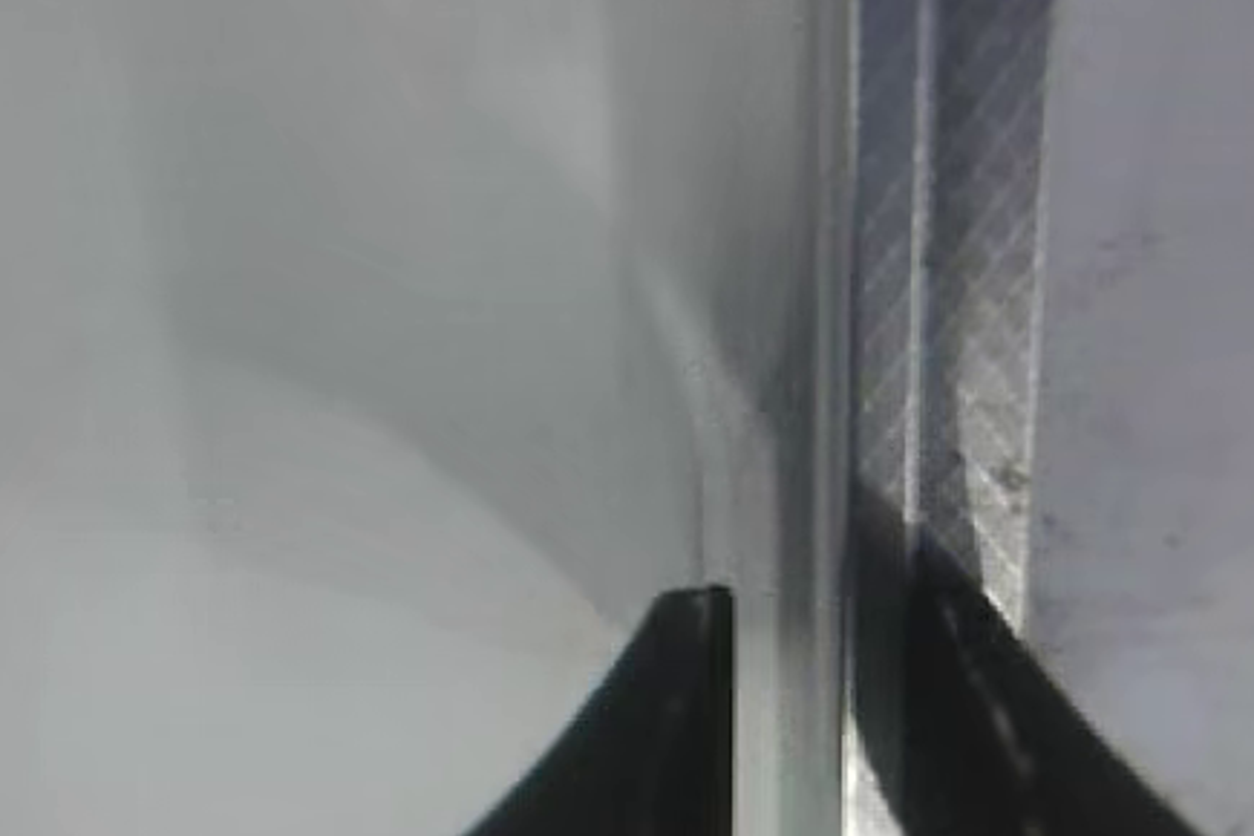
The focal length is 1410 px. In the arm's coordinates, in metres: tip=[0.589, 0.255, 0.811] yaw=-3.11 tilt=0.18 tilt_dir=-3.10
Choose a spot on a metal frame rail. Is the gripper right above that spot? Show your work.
Metal frame rail: pixel (955, 108)
Where the gripper would land: (815, 694)
Gap right in the image ≈ 0.012 m
Gap up in the image ≈ 0.051 m
Image right, in the arm's axes = (cos(yaw), sin(yaw)) = (cos(-3.11), sin(-3.11)) = (-1.000, -0.032)
Image up, in the arm's axes = (-sin(yaw), cos(yaw)) = (0.032, -1.000)
Move = gap right * image right + gap up * image up = 0.012 * (-1.000, -0.032) + 0.051 * (0.032, -1.000) = (-0.010, -0.051) m
Goal = tip + move = (0.589, 0.255) + (-0.010, -0.051) = (0.579, 0.204) m
Length of the move = sqrt((-0.010)^2 + (-0.051)^2) = 0.052 m
Lined up (within 0.02 m)? 0.052 >= 0.02, so no
